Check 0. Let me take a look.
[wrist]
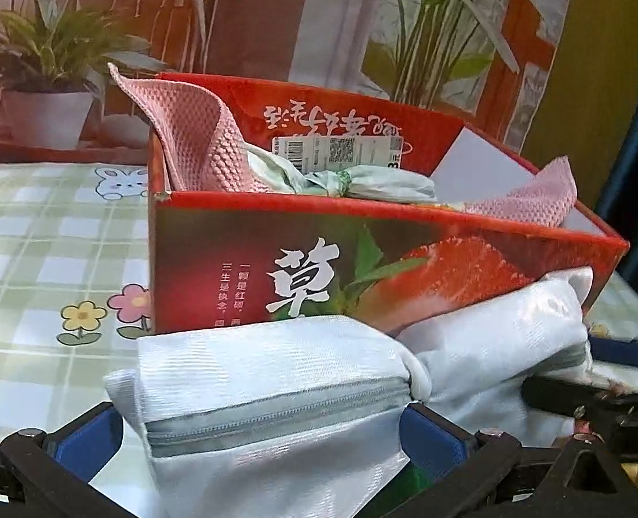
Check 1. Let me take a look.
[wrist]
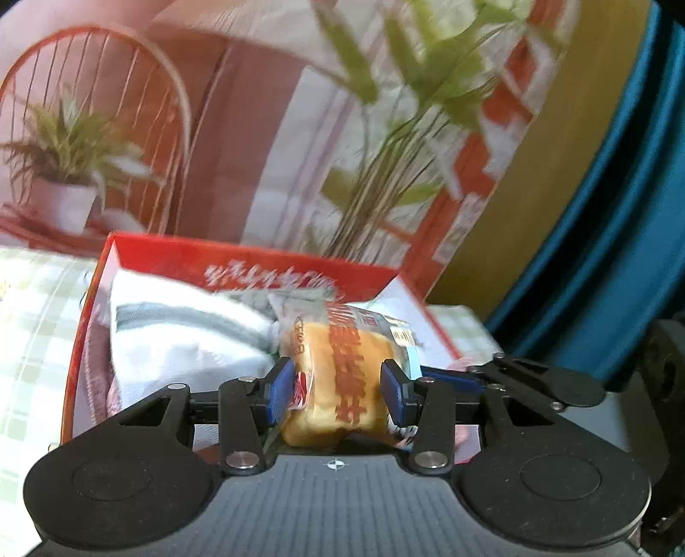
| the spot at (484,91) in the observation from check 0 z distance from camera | 591 mm |
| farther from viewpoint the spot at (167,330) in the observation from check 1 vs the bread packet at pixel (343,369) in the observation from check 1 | the bread packet at pixel (343,369) in the observation from check 1 |
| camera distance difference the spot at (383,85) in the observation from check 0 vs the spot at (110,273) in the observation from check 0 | 278 mm |
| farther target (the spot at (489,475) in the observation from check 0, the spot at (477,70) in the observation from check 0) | the spot at (477,70) in the observation from check 0 |
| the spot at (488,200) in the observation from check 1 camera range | 541 mm |
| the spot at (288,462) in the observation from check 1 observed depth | 61 mm |
